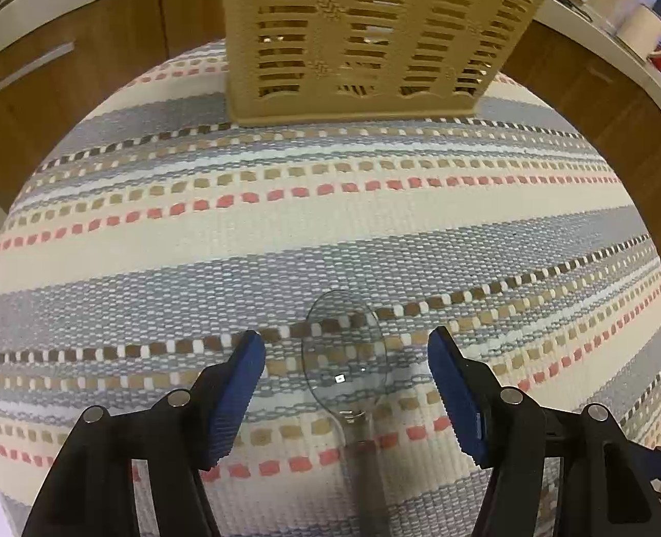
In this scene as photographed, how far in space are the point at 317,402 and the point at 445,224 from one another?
113 millimetres

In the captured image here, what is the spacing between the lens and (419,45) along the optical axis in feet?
0.453

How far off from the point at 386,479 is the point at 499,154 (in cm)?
21.6

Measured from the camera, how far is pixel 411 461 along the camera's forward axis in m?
0.116

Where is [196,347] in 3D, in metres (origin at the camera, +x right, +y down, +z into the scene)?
(-0.058, 0.034, 0.124)

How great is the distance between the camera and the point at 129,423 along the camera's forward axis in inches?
2.68

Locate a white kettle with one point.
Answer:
(649, 31)

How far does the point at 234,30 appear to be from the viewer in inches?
4.45

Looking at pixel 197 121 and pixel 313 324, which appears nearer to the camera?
pixel 313 324

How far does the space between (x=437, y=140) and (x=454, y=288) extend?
0.103m

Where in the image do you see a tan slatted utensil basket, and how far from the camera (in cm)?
(363, 13), 11.4 cm

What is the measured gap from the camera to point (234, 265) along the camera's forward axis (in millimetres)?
140

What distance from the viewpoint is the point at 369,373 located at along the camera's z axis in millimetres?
130

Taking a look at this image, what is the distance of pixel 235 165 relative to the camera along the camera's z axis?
16.1 centimetres

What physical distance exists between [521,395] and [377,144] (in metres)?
0.157

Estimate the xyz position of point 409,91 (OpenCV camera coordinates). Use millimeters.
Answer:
(49, -111, 172)

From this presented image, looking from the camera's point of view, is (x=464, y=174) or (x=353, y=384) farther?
(x=464, y=174)

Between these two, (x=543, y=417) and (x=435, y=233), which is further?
(x=435, y=233)

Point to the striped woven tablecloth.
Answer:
(297, 234)

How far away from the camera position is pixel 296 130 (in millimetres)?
176
